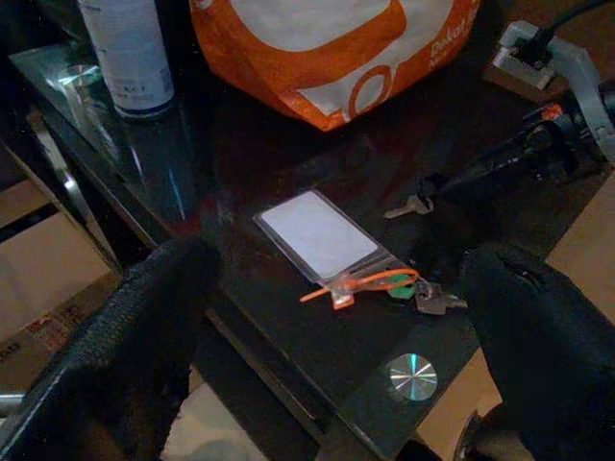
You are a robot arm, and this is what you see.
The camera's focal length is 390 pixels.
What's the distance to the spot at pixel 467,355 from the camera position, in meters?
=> 0.249 m.
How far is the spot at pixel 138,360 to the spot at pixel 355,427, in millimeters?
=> It's about 192 mm.
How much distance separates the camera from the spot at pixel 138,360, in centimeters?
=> The depth is 6.3 cm.
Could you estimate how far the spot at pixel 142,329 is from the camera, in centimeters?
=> Depth: 6.4 cm.
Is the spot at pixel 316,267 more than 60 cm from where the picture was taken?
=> No
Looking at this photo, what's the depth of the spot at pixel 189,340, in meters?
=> I'd say 0.081 m.
